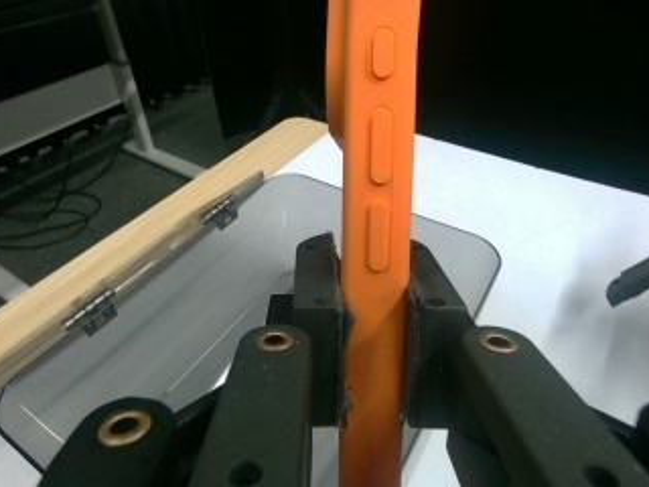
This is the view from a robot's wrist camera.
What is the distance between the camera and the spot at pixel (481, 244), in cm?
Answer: It's about 26.6 cm away.
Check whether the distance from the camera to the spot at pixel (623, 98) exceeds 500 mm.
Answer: yes
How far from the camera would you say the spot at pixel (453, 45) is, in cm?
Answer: Estimated at 83.9 cm.
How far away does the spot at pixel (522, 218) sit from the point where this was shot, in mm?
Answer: Estimated at 441 mm.
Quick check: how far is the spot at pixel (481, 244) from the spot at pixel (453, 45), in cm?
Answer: They're about 70.3 cm apart.
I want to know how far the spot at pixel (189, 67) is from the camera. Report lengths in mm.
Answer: Roughly 2135 mm from the viewpoint.
